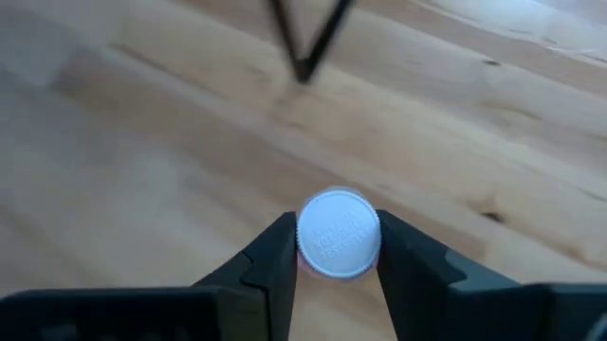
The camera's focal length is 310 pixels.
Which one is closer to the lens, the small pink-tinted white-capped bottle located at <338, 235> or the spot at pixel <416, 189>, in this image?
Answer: small pink-tinted white-capped bottle located at <338, 235>
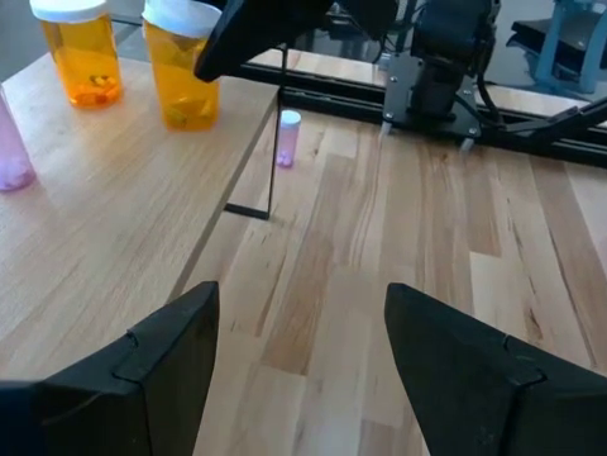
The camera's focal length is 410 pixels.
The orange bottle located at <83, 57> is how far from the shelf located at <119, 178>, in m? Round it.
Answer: 0.09
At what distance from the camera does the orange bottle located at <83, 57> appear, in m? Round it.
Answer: 0.25
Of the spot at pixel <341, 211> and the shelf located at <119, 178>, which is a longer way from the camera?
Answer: spot at pixel <341, 211>
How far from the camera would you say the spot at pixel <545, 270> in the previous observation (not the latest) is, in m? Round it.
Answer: 0.16
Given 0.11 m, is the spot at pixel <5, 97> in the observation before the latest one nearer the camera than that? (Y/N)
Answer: N
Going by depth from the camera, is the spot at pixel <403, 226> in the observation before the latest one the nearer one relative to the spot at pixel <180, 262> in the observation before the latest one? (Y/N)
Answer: Y
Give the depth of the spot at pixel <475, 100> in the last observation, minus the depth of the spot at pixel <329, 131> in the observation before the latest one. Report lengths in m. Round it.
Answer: 0.38
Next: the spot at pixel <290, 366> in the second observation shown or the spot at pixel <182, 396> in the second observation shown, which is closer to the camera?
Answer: spot at pixel <182, 396> in the second observation shown
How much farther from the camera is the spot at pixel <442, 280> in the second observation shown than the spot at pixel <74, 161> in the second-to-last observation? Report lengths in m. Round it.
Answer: 0.20
